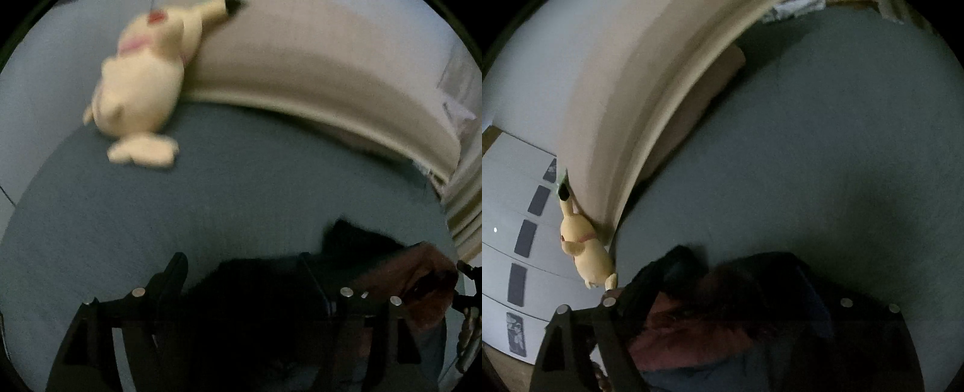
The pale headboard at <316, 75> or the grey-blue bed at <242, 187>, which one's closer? The grey-blue bed
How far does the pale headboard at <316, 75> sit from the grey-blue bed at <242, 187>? 12.1 inches
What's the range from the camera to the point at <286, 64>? 11.8 inches
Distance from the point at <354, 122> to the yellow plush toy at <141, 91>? 17.9 inches
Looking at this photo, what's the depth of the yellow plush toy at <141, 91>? 7.8 inches
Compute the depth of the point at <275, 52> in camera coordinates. 11.3 inches
